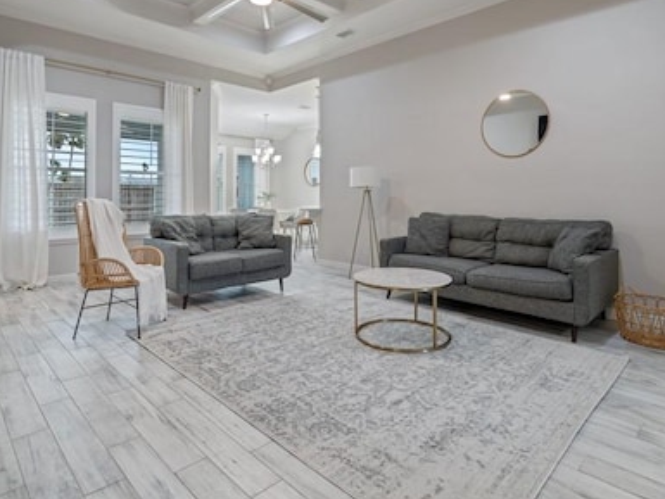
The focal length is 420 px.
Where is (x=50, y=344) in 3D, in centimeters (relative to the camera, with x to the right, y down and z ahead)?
(-207, 67, 313)

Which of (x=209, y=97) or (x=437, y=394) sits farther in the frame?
(x=209, y=97)

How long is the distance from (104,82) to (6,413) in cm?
446

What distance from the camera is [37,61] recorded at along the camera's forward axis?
179 inches

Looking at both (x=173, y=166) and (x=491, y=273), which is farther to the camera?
(x=173, y=166)

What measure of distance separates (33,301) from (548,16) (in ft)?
19.1

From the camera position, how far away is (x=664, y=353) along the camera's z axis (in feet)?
10.1

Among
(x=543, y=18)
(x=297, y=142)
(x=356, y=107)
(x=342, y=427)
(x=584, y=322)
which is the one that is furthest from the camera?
(x=297, y=142)

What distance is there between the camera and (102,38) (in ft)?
16.7

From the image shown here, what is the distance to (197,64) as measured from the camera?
5987mm

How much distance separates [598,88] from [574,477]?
331cm

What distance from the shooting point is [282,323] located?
3.64 metres

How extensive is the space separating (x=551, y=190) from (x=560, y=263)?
88cm

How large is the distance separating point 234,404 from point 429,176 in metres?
3.57

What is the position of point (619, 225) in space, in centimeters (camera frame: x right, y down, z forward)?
(248, -24, 368)

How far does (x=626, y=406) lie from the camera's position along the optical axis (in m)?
2.35

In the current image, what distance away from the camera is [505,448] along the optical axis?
197cm

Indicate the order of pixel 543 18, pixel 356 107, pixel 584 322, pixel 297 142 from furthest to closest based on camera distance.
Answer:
pixel 297 142 → pixel 356 107 → pixel 543 18 → pixel 584 322

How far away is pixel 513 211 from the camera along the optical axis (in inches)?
170

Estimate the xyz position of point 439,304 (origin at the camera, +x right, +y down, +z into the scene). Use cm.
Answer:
(107, 52, 431)

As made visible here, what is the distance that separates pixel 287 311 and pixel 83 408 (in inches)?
76.9

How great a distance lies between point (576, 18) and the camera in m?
3.70

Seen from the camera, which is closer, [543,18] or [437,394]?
[437,394]
